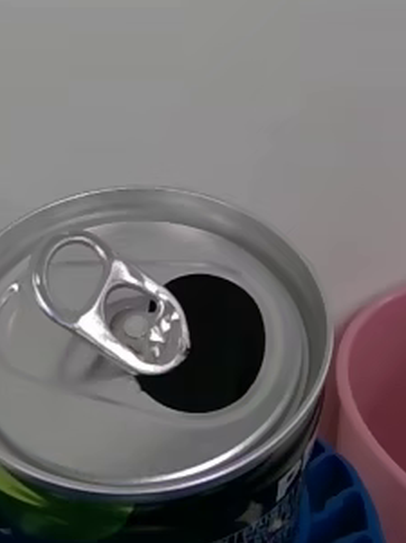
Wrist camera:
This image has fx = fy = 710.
d_depth(the spot at pixel (260, 134), the spot at pixel (91, 186)): 4 centimeters
the spot at pixel (35, 127) depth estimate: 20 centimeters
additional distance the spot at pixel (334, 141) beyond the spot at pixel (87, 83): 8 centimeters
the spot at pixel (221, 163) vs the spot at pixel (33, 177) nearer: The spot at pixel (33, 177)
Euclidean distance the spot at pixel (33, 177) to the spot at pixel (260, 134): 9 centimeters
